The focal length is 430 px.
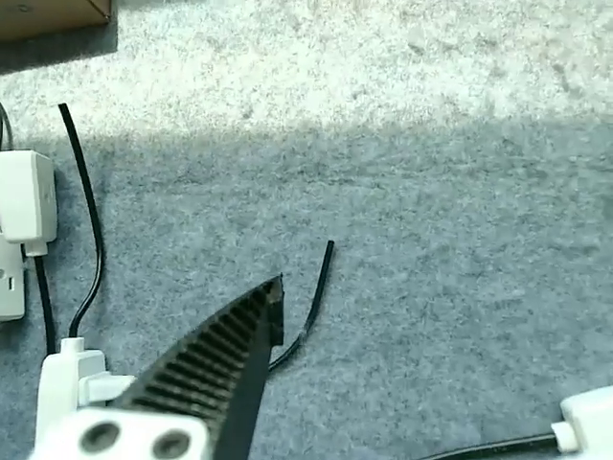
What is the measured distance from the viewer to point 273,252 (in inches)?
8.80

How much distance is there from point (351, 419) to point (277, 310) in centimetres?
11.3

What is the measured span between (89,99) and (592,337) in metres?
0.29

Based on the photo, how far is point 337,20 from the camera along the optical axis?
236mm

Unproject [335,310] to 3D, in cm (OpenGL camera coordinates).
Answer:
(1.4, -3.9, -21.4)

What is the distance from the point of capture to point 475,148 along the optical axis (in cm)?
21.2

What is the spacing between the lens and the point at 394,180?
0.22 m

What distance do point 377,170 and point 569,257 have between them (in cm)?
9.6

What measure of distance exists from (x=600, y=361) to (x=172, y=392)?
18.7 cm

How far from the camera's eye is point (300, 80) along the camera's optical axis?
0.23 meters

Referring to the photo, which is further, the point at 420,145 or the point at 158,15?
the point at 158,15

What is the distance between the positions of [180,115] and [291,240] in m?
0.10

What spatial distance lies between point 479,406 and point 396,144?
0.13m

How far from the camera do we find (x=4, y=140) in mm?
266

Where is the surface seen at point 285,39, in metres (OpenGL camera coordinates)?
(-0.012, 0.106, -0.240)

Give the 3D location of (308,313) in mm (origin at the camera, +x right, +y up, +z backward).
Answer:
(1, -42, -216)

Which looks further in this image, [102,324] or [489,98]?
[102,324]

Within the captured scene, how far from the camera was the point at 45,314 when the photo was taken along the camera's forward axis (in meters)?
0.24

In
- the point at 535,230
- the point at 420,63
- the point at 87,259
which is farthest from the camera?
the point at 87,259

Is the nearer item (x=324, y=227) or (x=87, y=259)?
(x=324, y=227)

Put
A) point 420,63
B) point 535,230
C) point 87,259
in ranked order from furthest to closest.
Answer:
1. point 87,259
2. point 420,63
3. point 535,230

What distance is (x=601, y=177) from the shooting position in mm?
199

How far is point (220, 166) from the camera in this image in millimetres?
237
